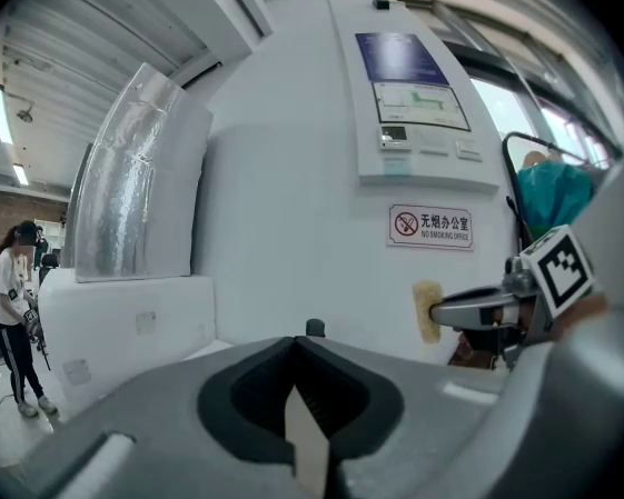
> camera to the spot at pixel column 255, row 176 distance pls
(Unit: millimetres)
The camera is 545 mm from the spot at pixel column 255, row 176.
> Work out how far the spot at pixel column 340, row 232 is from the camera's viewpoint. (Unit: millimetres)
The spot at pixel column 340, row 232 sits about 468 mm away.
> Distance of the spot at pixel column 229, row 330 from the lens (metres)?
I'd say 0.510 m.
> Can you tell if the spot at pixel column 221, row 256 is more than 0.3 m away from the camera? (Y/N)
Y
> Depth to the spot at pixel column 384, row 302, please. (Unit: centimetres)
Close to 42.4 cm.
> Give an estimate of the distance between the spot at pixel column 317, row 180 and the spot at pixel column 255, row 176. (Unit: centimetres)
About 22.5 cm apart.
